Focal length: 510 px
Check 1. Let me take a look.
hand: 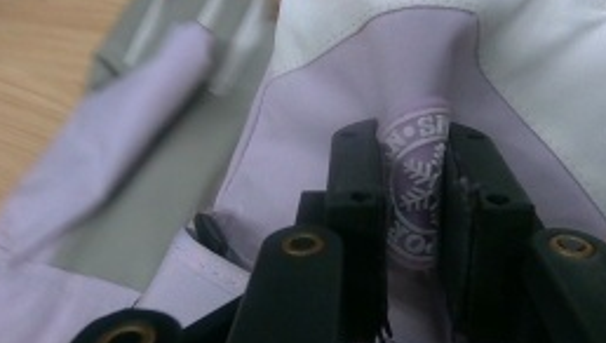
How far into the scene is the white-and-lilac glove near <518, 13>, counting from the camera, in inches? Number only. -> 3.8
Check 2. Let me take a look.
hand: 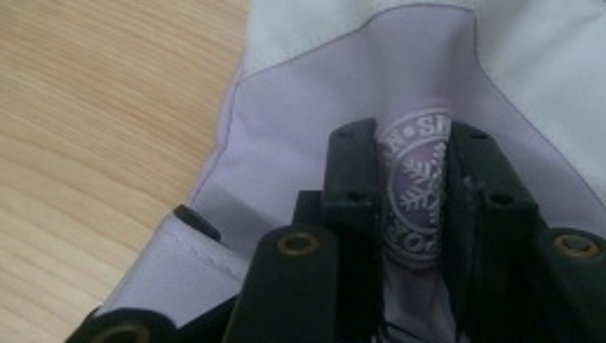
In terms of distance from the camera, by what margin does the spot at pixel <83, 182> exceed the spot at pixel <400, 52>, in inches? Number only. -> 4.1
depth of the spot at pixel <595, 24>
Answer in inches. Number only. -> 3.7
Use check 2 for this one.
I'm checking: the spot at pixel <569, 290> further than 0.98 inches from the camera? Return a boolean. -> True
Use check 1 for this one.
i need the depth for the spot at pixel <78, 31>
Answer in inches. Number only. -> 13.2
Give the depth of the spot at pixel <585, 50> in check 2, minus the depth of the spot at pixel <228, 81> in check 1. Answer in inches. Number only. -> -6.5
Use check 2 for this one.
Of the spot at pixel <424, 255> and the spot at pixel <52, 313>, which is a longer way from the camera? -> spot at pixel <52, 313>
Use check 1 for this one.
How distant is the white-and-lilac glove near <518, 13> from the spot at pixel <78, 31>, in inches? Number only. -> 12.1
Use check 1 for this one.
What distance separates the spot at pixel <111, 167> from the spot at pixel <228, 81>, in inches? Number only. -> 2.7
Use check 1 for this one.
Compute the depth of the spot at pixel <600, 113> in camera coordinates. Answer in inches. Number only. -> 3.9
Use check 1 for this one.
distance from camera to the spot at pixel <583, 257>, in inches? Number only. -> 2.5
